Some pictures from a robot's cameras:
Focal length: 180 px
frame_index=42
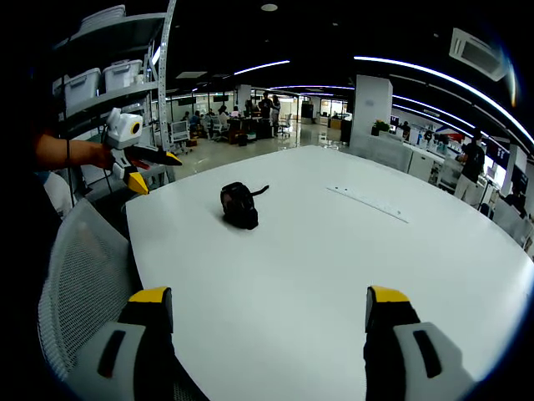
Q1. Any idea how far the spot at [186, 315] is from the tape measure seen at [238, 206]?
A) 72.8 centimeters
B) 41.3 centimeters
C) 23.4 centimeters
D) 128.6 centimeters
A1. C

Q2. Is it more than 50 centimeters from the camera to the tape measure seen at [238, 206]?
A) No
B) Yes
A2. A

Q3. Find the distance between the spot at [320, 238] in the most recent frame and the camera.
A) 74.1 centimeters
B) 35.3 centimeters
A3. B

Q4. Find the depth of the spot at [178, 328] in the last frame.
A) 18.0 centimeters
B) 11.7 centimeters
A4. A

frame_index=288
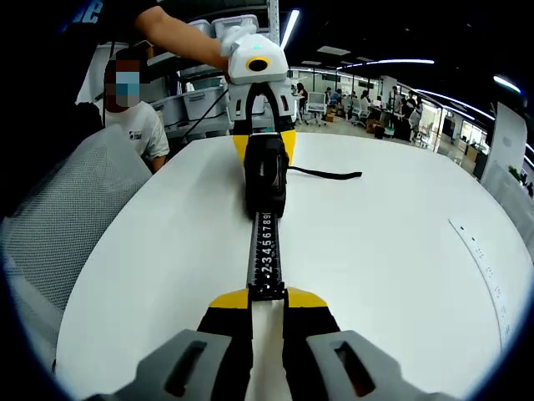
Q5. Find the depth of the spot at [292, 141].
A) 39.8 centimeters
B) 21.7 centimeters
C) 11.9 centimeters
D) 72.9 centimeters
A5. B

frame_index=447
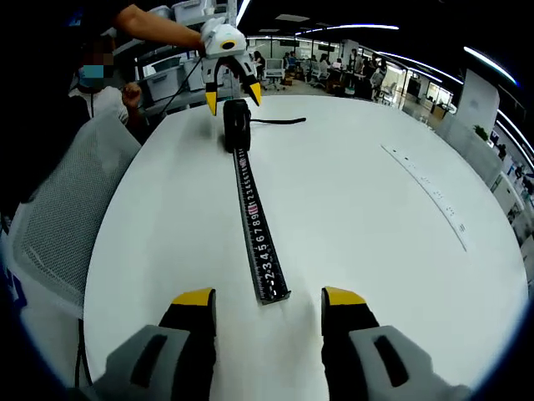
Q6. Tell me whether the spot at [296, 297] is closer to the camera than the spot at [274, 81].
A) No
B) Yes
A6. B

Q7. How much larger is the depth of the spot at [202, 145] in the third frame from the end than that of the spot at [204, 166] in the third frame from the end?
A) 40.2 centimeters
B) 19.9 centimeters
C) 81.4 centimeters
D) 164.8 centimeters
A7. D

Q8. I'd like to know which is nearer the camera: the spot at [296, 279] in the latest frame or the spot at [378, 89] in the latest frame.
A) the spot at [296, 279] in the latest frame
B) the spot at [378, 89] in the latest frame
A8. A

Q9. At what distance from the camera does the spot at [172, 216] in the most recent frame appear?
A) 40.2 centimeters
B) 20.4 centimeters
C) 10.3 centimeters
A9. B

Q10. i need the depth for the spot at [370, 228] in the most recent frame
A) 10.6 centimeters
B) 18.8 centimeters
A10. B

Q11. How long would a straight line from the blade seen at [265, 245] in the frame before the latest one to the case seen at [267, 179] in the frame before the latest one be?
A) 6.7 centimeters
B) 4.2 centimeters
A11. A

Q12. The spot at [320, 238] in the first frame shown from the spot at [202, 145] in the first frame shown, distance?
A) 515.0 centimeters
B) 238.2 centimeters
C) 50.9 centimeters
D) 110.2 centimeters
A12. A

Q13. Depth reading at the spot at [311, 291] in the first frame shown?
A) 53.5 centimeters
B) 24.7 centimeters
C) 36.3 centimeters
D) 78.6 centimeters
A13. B

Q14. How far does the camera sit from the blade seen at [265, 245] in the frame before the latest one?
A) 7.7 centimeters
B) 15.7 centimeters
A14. B

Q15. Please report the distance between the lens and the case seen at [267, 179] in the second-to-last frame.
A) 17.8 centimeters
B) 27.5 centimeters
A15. A

